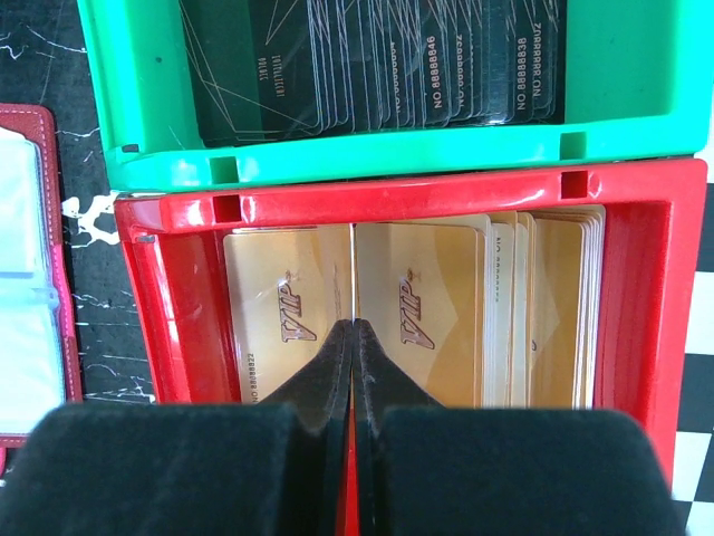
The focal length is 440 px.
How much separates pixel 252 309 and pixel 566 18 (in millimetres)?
168

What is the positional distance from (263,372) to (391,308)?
0.07 meters

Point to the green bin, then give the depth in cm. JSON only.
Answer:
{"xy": [335, 151], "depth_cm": 11.0}

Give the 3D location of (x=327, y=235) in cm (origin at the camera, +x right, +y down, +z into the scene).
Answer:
(-1.3, -1.6, 18.6)

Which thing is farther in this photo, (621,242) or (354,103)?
(354,103)

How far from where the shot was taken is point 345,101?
0.16 meters

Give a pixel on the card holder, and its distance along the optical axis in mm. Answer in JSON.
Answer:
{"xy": [29, 278], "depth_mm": 189}

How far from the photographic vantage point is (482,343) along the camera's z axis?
0.17 meters

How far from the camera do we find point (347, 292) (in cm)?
19.1

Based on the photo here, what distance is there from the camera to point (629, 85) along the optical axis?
124mm

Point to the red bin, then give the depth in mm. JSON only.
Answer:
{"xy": [368, 191], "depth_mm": 111}

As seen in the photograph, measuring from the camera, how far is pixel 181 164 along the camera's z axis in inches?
4.38

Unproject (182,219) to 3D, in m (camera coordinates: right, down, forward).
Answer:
(-0.046, -0.014, 0.114)

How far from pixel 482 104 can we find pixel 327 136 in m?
0.06

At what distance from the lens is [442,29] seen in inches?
6.19

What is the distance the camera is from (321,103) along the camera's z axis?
16.4 centimetres

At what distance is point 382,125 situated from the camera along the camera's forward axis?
164mm

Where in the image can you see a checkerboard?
[701,335]

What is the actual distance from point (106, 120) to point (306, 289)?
0.10 metres

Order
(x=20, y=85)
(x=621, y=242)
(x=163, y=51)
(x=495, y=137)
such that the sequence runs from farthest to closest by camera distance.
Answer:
(x=20, y=85) → (x=163, y=51) → (x=621, y=242) → (x=495, y=137)

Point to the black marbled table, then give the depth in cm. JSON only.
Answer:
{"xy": [45, 67], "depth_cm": 17.8}

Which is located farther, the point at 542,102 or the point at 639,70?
the point at 542,102
